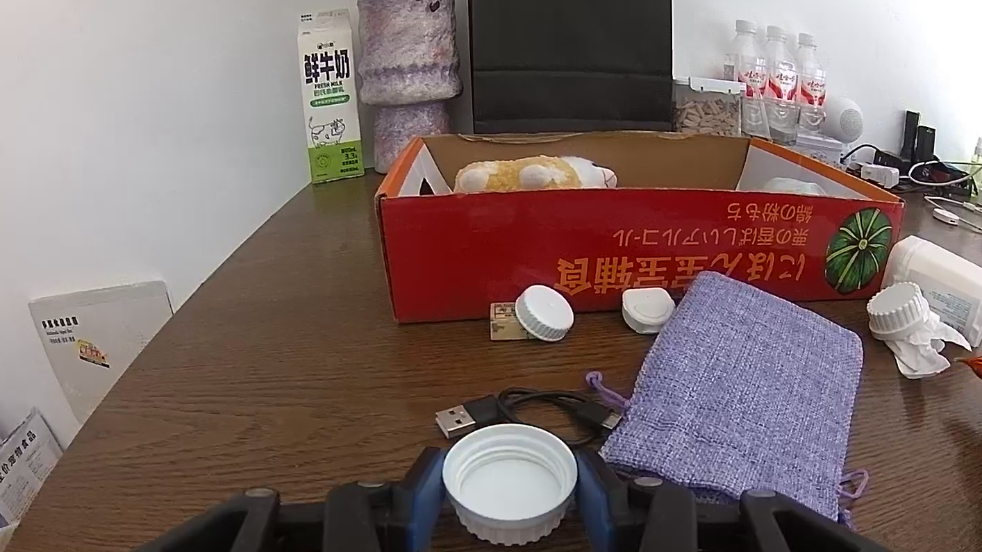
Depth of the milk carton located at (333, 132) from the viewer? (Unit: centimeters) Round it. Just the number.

61

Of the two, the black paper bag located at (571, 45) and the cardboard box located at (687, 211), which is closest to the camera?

cardboard box

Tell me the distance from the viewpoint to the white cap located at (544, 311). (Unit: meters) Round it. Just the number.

0.25

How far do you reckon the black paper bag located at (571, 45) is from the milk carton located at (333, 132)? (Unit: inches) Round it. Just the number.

13

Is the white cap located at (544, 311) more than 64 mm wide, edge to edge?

no

